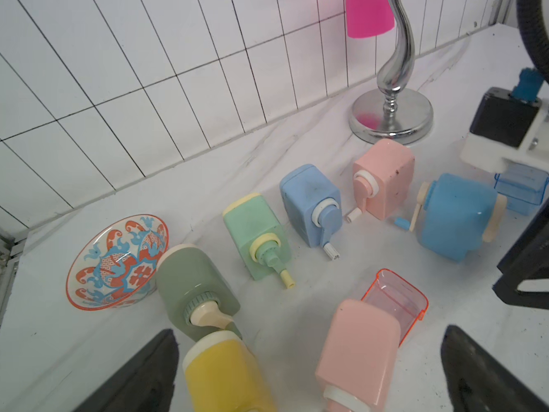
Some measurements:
[request] Please report the up or down distance, in the wrist camera image, between the gripper's pointing line and the yellow sharpener located at (x=226, y=378). Roughly is fine.
[reply] down by 129 mm
[request] How far is the yellow sharpener located at (x=226, y=378) from me, looking through this camera? Roughly is fine.
[reply] 208 mm
[request] In image terms, is the yellow sharpener located at (x=226, y=378) left of the end effector?
[reply] yep
